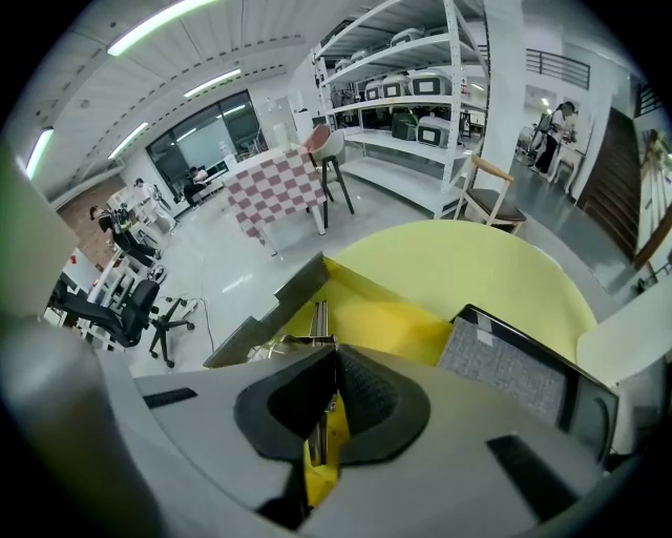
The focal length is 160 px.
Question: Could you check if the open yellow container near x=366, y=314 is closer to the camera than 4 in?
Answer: Nope.

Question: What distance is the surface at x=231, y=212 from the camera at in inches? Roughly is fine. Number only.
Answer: 99

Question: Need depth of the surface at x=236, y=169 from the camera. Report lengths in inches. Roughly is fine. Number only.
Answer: 40

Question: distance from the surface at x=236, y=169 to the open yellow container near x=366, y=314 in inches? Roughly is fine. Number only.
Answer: 57

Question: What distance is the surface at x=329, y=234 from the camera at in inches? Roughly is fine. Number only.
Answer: 60

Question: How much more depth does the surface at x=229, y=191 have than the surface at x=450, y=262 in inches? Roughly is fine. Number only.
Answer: 27

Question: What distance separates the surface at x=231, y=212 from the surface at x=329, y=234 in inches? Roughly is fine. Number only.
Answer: 87

